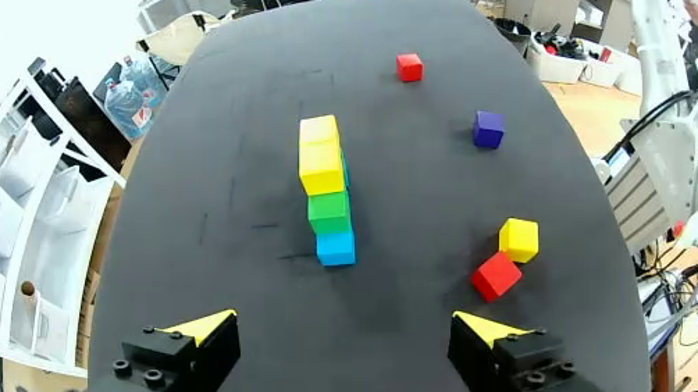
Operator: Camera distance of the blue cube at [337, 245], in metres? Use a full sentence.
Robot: Measured from the camera, the blue cube at [337, 245] is 0.247 metres away.
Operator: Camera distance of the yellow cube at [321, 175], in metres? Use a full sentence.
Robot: Measured from the camera, the yellow cube at [321, 175] is 0.220 metres away.
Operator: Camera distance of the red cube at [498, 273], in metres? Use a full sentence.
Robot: Measured from the camera, the red cube at [498, 273] is 0.214 metres away.
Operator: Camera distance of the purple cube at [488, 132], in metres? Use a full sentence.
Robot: Measured from the camera, the purple cube at [488, 132] is 0.293 metres away.
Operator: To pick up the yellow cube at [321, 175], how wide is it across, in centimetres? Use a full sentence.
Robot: A grasp on the yellow cube at [321, 175] requires a jaw opening of about 3.3 centimetres.
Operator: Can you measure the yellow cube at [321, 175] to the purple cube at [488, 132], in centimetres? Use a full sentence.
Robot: A string stretched from the yellow cube at [321, 175] to the purple cube at [488, 132] would measure 20.4 centimetres.
